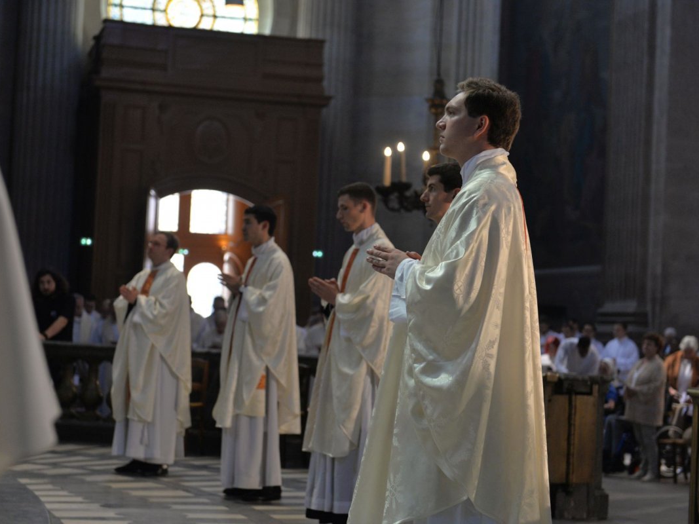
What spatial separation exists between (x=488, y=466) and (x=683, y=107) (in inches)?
554

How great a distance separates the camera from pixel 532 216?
23375 millimetres

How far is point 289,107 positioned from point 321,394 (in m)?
11.2

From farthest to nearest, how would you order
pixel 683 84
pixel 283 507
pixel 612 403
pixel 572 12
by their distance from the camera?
pixel 572 12 → pixel 683 84 → pixel 612 403 → pixel 283 507

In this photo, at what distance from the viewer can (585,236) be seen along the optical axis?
21.3m

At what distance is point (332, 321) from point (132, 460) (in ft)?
10.0

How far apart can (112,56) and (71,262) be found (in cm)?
346

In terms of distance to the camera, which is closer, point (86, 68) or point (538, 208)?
point (86, 68)

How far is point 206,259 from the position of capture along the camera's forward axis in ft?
80.1

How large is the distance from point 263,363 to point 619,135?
11.5m

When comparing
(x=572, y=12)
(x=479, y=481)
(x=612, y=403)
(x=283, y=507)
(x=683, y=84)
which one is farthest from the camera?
(x=572, y=12)

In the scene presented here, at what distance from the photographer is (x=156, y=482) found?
8419 millimetres

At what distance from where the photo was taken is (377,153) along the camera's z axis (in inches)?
759

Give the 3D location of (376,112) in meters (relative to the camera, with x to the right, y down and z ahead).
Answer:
(0.48, -2.67, 19.36)

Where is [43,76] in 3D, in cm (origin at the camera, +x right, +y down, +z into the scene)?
(-495, -299, 1754)

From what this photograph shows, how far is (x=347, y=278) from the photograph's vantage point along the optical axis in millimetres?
6602

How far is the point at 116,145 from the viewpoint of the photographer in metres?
16.8

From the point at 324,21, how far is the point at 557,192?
6.43 metres

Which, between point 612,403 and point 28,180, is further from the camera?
point 28,180

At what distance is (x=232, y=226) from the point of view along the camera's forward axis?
80.4ft

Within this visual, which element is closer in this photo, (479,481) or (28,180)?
(479,481)

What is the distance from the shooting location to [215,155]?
17205mm

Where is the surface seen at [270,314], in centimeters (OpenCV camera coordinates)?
(-56, 37, 765)
